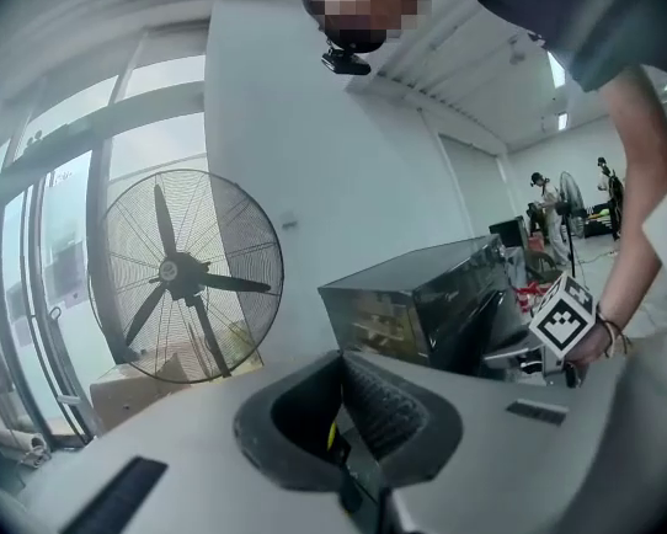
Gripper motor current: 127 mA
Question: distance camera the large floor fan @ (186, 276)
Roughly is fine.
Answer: ~608 millimeters

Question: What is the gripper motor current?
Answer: 127 mA

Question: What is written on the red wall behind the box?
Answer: The wall is white, not red, and has no visible writing.

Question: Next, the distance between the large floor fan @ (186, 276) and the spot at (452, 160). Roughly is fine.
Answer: ~3026 millimeters

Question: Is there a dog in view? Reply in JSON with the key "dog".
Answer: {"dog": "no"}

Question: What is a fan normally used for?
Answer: It moves air to cool or ventilate a space.

